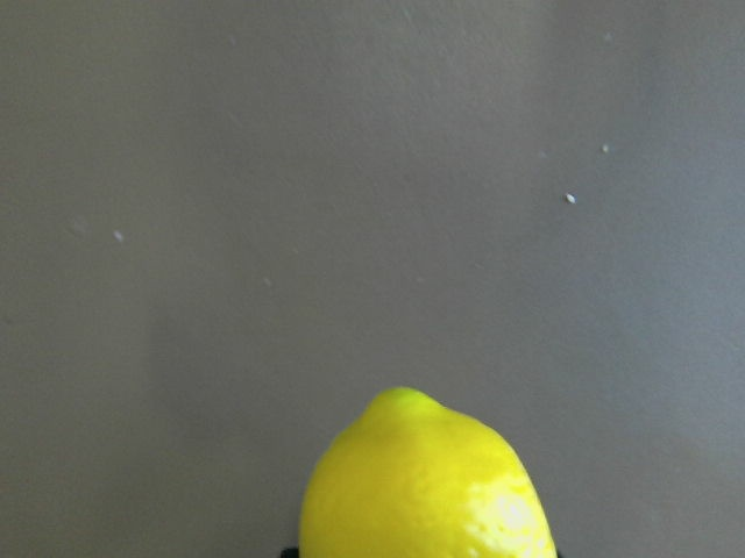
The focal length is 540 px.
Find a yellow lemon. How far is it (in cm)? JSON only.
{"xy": [417, 481], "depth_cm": 11.0}
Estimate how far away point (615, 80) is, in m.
0.207
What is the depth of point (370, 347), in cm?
19.9
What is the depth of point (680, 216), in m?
0.205
